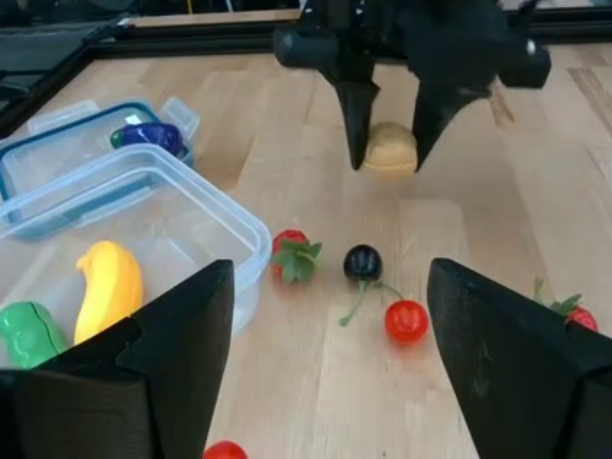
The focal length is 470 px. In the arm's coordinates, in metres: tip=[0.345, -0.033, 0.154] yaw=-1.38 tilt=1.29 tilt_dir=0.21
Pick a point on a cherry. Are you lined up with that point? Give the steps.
Cherry: pixel (407, 320)
Where the gripper would land if it went straight down: below the picture
Offset right in the picture ≈ 0.046 m
Offset up in the picture ≈ 0.099 m
Picture right, in the arm's axes = (cos(yaw), sin(yaw)) = (cos(-1.38), sin(-1.38)) = (0.190, -0.982)
Picture up, in the arm's axes = (-sin(yaw), cos(yaw)) = (0.982, 0.190)
Move = offset right × picture right + offset up × picture up = 0.046 × (0.190, -0.982) + 0.099 × (0.982, 0.190) = (0.106, -0.026) m
Target = tip + move = (0.345, -0.033) + (0.106, -0.026) = (0.451, -0.059) m
Distance to move = √(0.106² + (-0.026)²) = 0.109 m
Lined up (within 0.02 m)? 0.109 ≥ 0.02, so no
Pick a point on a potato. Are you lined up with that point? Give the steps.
Potato: pixel (391, 152)
Where the gripper would land if it went straight down: below the picture
Offset right in the picture ≈ 0.054 m
Offset up in the picture ≈ 0.214 m
Picture right, in the arm's axes = (cos(yaw), sin(yaw)) = (cos(-1.38), sin(-1.38)) = (0.190, -0.982)
Picture up, in the arm's axes = (-sin(yaw), cos(yaw)) = (0.982, 0.190)
Move = offset right × picture right + offset up × picture up = 0.054 × (0.190, -0.982) + 0.214 × (0.982, 0.190) = (0.220, -0.012) m
Target = tip + move = (0.345, -0.033) + (0.220, -0.012) = (0.565, -0.045) m
Distance to move = √(0.220² + (-0.012)²) = 0.220 m
Lined up (within 0.02 m)? 0.220 ≥ 0.02, so no
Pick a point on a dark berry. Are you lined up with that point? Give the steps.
Dark berry: pixel (360, 261)
Where the gripper would land if it went straight down: below the picture
Offset right in the picture ≈ 0.024 m
Offset up in the picture ≈ 0.147 m
Picture right, in the arm's axes = (cos(yaw), sin(yaw)) = (cos(-1.38), sin(-1.38)) = (0.190, -0.982)
Picture up, in the arm's axes = (-sin(yaw), cos(yaw)) = (0.982, 0.190)
Move = offset right × picture right + offset up × picture up = 0.024 × (0.190, -0.982) + 0.147 × (0.982, 0.190) = (0.149, 0.004) m
Target = tip + move = (0.345, -0.033) + (0.149, 0.004) = (0.494, -0.029) m
Distance to move = √(0.149² + 0.004²) = 0.149 m
Lined up (within 0.02 m)? 0.149 ≥ 0.02, so no
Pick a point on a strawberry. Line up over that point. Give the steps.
Strawberry: pixel (290, 258)
Where the gripper would land if it went straight down: below the picture
Offset right in the picture ≈ -0.021 m
Offset up in the picture ≈ 0.148 m
Picture right, in the arm's axes = (cos(yaw), sin(yaw)) = (cos(-1.38), sin(-1.38)) = (0.190, -0.982)
Picture up, in the arm's axes = (-sin(yaw), cos(yaw)) = (0.982, 0.190)
Move = offset right × picture right + offset up × picture up = -0.021 × (0.190, -0.982) + 0.148 × (0.982, 0.190) = (0.141, 0.049) m
Target = tip + move = (0.345, -0.033) + (0.141, 0.049) = (0.486, 0.016) m
Distance to move = √(0.141² + 0.049²) = 0.149 m
Lined up before moving (within 0.02 m)? 0.149 ≥ 0.02, so no
